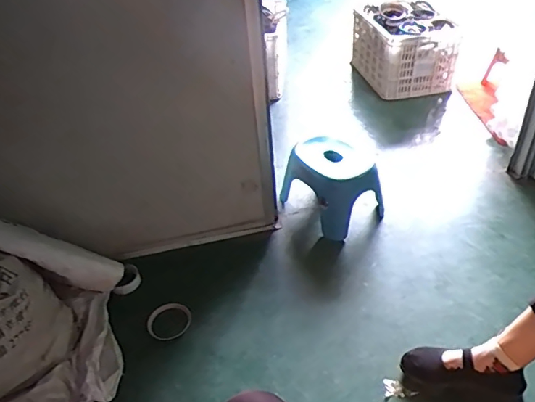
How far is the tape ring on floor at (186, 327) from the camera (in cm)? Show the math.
Edges: (146, 322), (191, 322)
True size ≈ 11.4 cm
Apparent size = 191 - 146 = 45 px
Focal length ≈ 460 px
Depth = focal length * true size / apparent size = 460 * 11.4 / 45 = 116.5 cm
